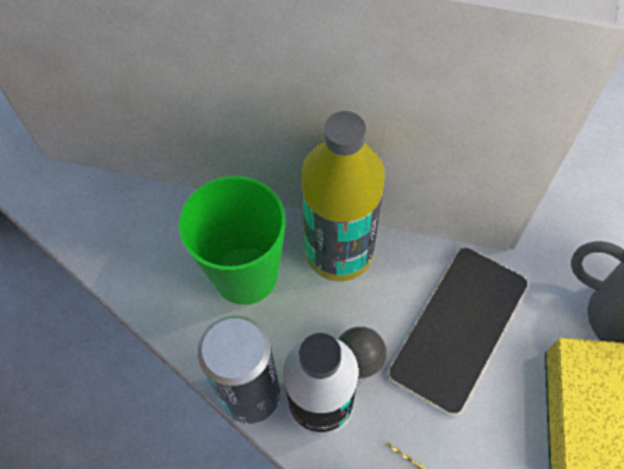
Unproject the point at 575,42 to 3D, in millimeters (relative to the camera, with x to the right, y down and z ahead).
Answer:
(163, -118, 433)

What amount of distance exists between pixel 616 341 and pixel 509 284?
106mm

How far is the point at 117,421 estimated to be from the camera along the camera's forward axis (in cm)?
120.7

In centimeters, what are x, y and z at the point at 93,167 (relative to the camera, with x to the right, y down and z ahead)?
(-22.7, -6.8, 73.1)

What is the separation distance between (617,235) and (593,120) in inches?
5.48

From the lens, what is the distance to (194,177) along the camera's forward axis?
0.698 m

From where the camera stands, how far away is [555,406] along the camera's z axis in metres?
0.579

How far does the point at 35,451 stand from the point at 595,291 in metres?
0.971

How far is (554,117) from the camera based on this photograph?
496 millimetres

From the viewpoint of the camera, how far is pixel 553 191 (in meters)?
0.708

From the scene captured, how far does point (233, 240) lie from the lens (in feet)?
2.186

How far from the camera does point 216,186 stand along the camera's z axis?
1.957 ft

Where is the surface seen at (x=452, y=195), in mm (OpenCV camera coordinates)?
(124, -34, 615)

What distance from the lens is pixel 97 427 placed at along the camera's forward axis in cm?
120.3

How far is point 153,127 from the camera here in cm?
63.4
